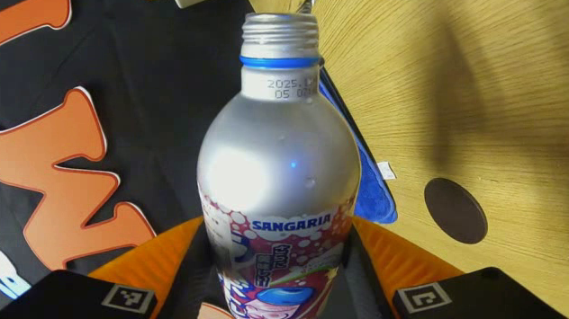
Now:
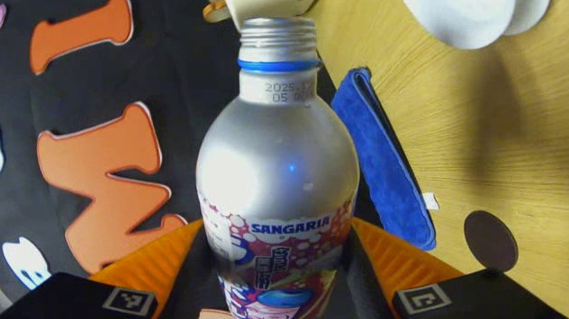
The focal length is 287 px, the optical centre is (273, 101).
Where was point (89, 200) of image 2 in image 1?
[40, 195]
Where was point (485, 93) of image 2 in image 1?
[433, 52]
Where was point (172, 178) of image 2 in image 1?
[119, 164]
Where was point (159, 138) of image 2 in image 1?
[102, 123]
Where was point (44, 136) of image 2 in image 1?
out of view
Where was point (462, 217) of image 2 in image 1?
[421, 186]
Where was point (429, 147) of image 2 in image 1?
[380, 113]
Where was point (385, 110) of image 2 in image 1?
[332, 77]
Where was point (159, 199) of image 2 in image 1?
[109, 187]
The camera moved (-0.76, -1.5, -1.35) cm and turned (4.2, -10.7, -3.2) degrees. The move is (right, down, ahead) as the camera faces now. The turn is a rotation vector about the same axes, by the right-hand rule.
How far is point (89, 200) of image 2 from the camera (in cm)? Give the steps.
In image 1: (40, 195)
Lens distortion: too large to triangulate
Depth ≈ 47.9 cm
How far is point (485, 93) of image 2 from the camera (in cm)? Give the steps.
In image 1: (433, 52)
Lens distortion: too large to triangulate
Depth ≈ 18.7 cm
